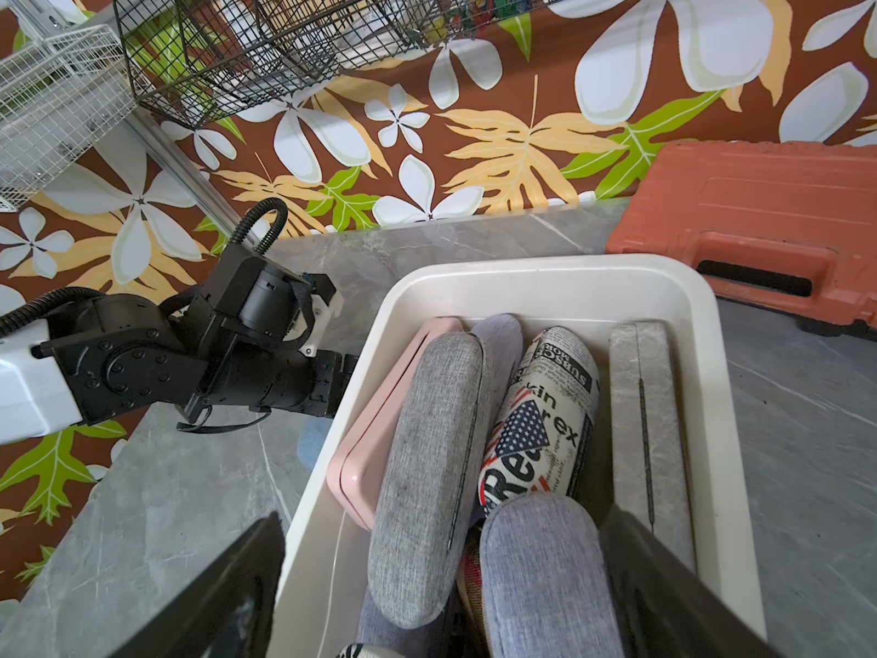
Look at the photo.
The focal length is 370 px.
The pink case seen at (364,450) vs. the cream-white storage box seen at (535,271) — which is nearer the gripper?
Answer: pink case
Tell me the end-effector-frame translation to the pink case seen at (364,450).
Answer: 4.4 cm to the left, 8.1 cm down, 11.4 cm forward
